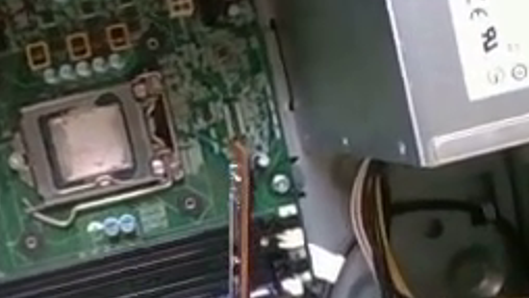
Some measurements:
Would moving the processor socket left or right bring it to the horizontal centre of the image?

right

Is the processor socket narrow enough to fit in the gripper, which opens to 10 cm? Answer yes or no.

yes

